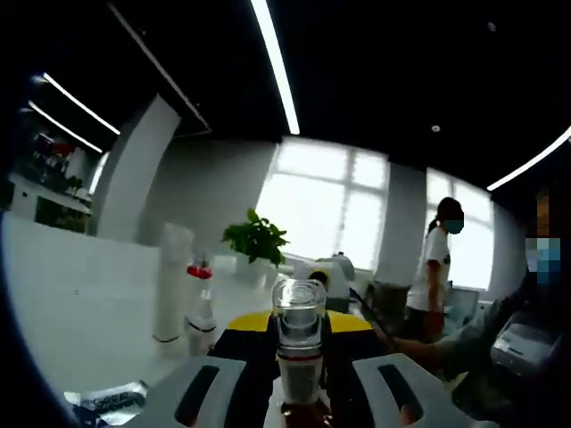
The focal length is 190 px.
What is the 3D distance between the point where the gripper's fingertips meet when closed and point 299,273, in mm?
114

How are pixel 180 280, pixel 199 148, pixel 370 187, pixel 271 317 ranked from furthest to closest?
pixel 199 148 → pixel 370 187 → pixel 180 280 → pixel 271 317

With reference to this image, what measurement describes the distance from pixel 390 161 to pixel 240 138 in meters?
2.44

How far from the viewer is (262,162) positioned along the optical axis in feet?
8.87

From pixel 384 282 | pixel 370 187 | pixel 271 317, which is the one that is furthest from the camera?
pixel 370 187

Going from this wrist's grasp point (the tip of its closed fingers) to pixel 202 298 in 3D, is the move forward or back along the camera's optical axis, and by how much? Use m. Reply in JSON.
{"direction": "forward", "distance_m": 0.057}

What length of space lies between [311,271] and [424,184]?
9.598 feet

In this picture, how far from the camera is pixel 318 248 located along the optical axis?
7.896ft

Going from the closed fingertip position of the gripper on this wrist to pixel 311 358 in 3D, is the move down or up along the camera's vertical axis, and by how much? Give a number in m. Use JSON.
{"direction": "down", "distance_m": 0.023}

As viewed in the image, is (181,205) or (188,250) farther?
(181,205)

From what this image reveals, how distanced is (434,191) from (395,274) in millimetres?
1420

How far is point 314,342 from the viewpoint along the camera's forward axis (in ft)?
0.29

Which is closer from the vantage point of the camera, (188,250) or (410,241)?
(188,250)

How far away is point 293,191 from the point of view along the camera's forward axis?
2598mm

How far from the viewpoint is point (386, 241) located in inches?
89.28

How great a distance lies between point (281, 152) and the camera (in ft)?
9.01

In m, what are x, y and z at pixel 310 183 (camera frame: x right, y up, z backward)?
(0.224, 0.590, -2.590)

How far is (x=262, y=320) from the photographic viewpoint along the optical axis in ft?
0.32

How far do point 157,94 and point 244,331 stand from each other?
3.19 m

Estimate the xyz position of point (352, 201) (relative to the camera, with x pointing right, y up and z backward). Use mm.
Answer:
(784, 332, -2467)

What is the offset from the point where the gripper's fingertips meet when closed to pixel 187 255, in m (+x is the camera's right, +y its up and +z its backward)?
(-0.140, 0.011, -0.097)

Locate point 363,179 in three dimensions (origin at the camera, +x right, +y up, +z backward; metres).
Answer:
(0.970, 0.649, -2.502)

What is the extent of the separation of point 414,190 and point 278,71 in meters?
2.33

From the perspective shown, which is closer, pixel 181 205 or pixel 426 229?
pixel 426 229

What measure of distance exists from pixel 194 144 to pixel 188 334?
3.76 metres

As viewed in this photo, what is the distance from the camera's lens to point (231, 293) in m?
0.61

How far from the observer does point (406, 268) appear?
2.15 meters
